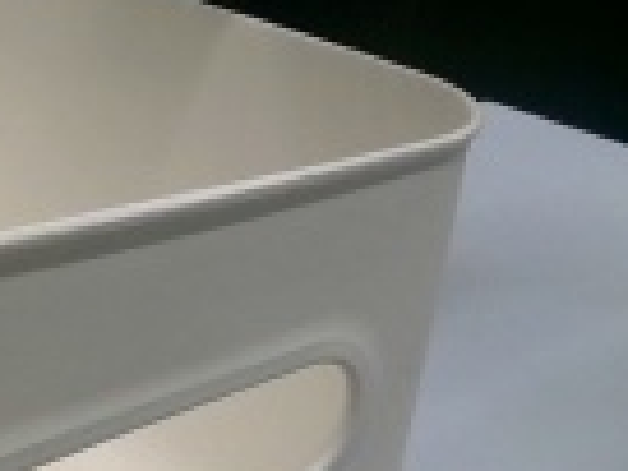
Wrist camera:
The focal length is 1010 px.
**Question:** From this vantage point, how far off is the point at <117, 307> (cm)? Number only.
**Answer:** 13.7

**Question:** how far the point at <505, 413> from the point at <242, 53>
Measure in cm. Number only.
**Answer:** 19.1

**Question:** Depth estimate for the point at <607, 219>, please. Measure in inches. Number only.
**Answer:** 22.6

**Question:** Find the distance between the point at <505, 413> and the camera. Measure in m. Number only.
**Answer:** 0.378

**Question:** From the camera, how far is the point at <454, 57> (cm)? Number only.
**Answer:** 111.2

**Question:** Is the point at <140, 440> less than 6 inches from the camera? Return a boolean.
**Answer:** False

